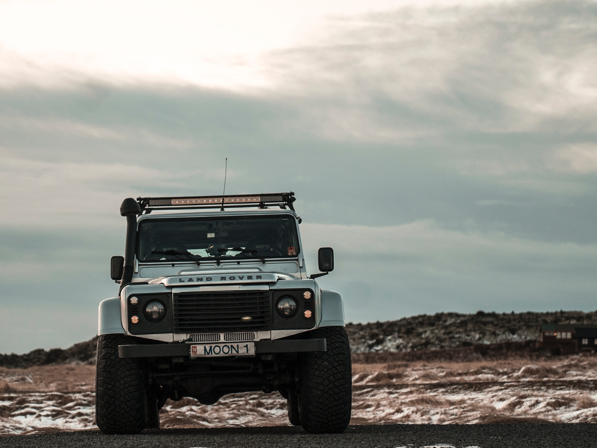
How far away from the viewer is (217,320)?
967cm

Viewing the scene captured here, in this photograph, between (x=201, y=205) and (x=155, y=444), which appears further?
(x=201, y=205)

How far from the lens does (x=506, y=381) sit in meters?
24.1

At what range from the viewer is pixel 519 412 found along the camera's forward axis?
16678mm

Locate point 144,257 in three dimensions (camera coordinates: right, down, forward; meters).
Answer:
(-2.05, 0.45, 10.98)

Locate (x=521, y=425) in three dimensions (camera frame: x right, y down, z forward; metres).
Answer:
(2.96, 2.68, 11.26)

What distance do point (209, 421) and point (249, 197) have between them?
6917 mm

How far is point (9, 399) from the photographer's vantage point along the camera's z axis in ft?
62.4

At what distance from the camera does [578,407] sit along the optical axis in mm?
15804

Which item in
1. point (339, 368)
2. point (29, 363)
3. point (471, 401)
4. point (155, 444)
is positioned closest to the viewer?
point (155, 444)

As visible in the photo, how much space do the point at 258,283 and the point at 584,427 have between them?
15.0ft

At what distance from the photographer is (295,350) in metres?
9.55

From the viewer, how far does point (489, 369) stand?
30.0 meters

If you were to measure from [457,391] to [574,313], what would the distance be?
52.9 metres

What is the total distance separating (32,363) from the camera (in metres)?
59.4

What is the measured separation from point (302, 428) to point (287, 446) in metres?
2.59

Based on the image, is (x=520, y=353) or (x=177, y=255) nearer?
(x=177, y=255)

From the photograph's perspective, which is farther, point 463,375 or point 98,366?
point 463,375

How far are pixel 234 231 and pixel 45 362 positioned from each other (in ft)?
175

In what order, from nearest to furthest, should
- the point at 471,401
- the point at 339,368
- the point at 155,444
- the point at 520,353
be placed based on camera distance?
the point at 155,444
the point at 339,368
the point at 471,401
the point at 520,353

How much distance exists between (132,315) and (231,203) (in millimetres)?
2545

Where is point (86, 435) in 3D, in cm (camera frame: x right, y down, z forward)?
(-253, 253, 976)

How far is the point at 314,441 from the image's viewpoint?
855 centimetres
